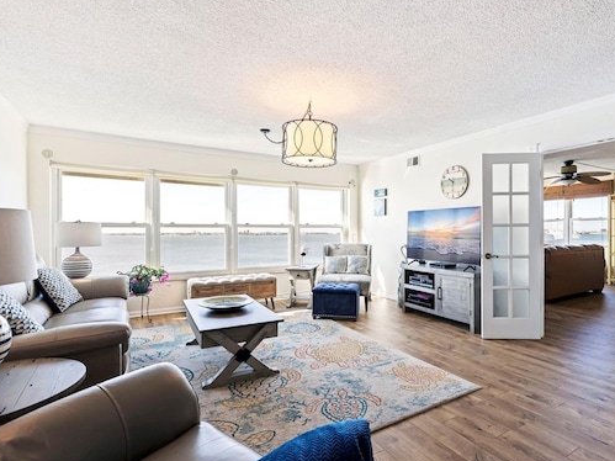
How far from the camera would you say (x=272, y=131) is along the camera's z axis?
450 cm

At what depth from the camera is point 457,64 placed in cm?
263

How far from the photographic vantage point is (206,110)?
382 centimetres

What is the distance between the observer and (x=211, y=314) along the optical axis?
3.08 meters

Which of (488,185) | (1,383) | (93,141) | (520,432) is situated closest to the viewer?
(1,383)

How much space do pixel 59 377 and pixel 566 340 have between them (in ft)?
13.8

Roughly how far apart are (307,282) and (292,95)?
3.69 metres

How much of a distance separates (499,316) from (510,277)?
43 centimetres

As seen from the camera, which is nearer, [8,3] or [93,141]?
[8,3]

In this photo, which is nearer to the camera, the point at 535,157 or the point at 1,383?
the point at 1,383

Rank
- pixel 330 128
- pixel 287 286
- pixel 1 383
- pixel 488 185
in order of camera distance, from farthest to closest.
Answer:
pixel 287 286
pixel 488 185
pixel 330 128
pixel 1 383

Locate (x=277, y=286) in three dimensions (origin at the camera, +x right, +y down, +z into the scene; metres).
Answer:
(-0.47, 0.92, 6.06)

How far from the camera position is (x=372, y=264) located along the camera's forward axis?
6393mm

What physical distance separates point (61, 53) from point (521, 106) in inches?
154

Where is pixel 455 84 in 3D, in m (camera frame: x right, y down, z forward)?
(1.26, -1.24, 2.99)

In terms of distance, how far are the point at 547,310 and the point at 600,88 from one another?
3.32 meters

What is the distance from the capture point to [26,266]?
63.5 inches

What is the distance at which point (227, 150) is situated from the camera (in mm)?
5636

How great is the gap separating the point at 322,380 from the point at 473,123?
128 inches

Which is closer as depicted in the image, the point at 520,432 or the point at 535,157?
the point at 520,432

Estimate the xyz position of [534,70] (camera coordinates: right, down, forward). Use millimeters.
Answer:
(1755, -1234, 2673)

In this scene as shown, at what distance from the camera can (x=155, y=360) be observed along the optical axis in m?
3.30

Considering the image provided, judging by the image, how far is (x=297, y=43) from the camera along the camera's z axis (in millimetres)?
2395
